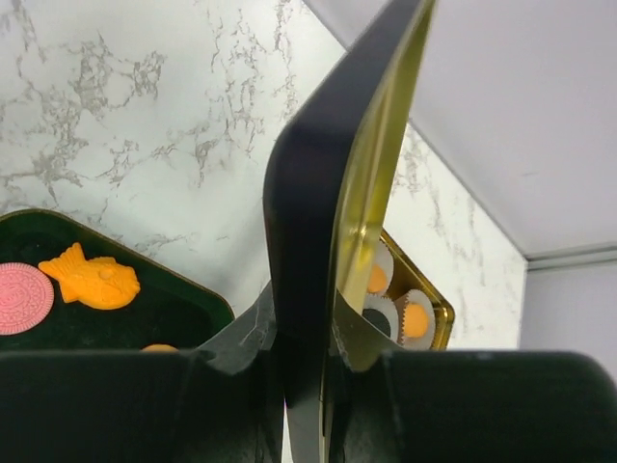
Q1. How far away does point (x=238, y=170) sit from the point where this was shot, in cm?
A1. 37 cm

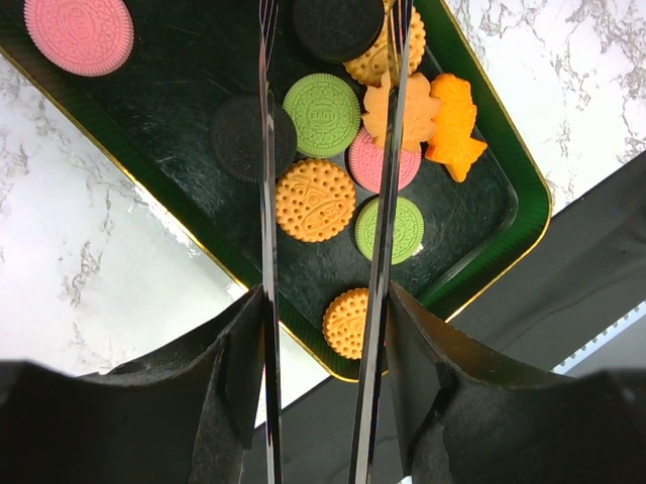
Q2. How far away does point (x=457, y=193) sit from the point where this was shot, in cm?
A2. 26 cm

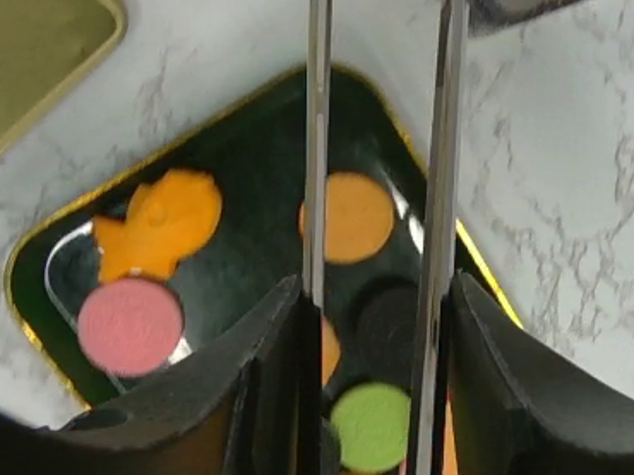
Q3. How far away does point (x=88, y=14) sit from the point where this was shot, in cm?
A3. 30 cm

